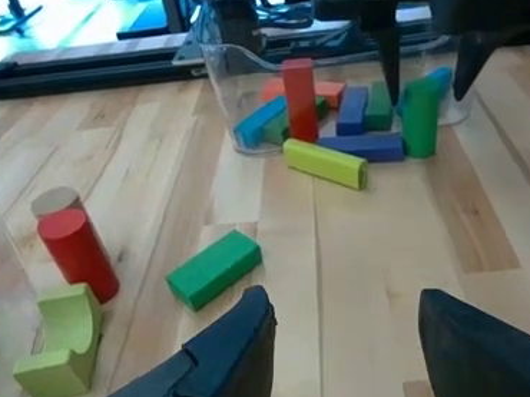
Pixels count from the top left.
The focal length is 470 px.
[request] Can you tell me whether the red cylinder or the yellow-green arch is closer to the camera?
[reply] the yellow-green arch
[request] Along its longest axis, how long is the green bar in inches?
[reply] 2.5 inches
